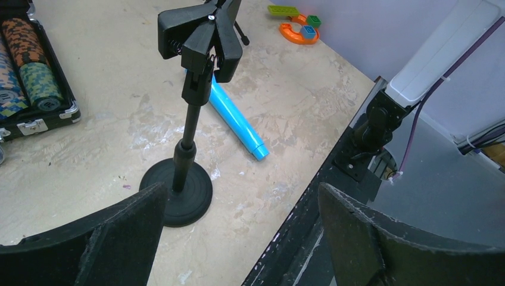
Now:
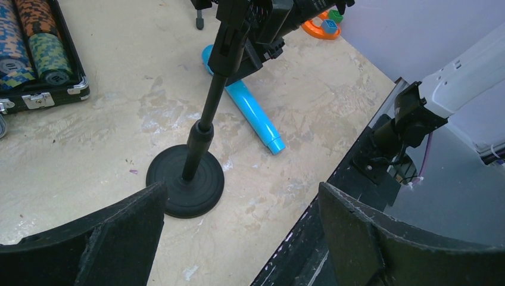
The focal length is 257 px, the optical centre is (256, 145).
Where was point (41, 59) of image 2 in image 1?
[33, 88]
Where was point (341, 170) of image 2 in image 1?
[324, 171]
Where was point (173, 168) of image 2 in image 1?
[163, 181]
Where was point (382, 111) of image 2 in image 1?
[362, 110]
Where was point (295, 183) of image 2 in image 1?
[280, 186]
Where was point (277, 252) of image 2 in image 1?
[265, 252]
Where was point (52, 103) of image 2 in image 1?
[46, 128]
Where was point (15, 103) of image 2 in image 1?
[11, 131]
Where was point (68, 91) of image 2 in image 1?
[60, 116]
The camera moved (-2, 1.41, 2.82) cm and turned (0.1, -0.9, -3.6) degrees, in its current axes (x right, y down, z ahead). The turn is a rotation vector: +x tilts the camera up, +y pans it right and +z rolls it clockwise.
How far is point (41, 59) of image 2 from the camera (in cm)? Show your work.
In image 1: (33, 88)
Lens distortion: small
With the camera's turn undone = (33, 88) rotated by (-0.1, 0.9, 3.6) degrees = (44, 76)
Parallax in y = 76 − 59 = 17 px
Pixels from centre = 76 − 145 = -69 px
Depth = (focal length × move down − pixels from centre × move ahead) / parallax = (257 × 1.41 − (-69) × 2.82) / 17 = (362.37 − (-194.58)) / 17 = 556.95 / 17 = 32.8 cm
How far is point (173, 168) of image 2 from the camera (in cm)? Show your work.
In image 1: (163, 181)
Lens distortion: small
With the camera's turn undone = (163, 181) rotated by (-0.1, 0.9, 3.6) degrees = (165, 176)
Parallax in x = 165 − 173 = -8 px, too small to triangulate
Depth by eye ≈ 35.8 cm
